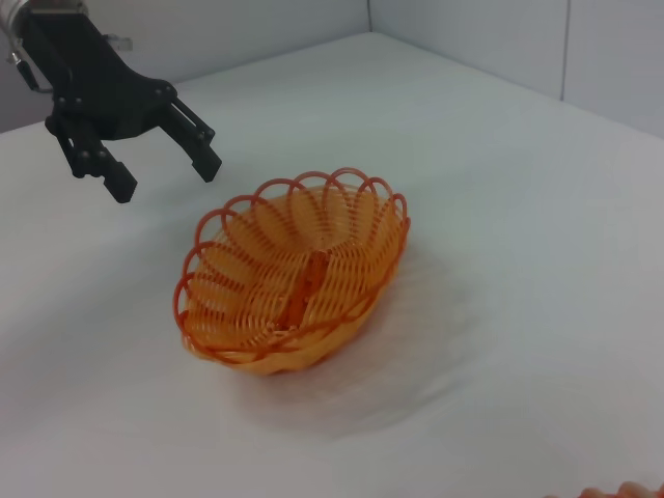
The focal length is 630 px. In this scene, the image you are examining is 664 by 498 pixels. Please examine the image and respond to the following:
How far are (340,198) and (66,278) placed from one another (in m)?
0.211

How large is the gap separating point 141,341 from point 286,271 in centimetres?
10.0

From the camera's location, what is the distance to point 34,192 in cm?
60.0

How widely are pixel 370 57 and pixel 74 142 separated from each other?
47.5 centimetres

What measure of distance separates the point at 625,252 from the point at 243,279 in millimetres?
242

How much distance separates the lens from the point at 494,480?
27.7 cm

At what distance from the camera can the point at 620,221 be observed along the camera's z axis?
1.400 feet

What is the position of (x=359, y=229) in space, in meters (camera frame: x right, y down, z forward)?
(0.014, -0.014, 0.426)

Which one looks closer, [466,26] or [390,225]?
[390,225]

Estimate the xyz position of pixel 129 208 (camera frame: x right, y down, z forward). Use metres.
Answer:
(-0.182, -0.037, 0.548)

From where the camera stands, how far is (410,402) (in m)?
0.320

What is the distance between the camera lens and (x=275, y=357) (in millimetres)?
316

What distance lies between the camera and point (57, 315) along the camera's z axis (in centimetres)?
42.6

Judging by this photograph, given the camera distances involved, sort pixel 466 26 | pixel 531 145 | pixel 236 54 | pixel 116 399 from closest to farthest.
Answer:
pixel 116 399
pixel 531 145
pixel 466 26
pixel 236 54

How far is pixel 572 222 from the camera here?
435 mm

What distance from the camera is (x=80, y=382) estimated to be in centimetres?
36.8

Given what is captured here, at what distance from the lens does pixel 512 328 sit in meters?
0.355

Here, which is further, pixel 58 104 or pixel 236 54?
pixel 236 54

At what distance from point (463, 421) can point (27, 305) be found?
31.2cm

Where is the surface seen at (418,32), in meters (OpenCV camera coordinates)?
(0.100, -0.274, 0.794)

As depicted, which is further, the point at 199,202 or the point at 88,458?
the point at 199,202

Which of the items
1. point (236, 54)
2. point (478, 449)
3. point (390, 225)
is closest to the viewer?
point (478, 449)

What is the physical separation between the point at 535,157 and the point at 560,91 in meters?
0.120
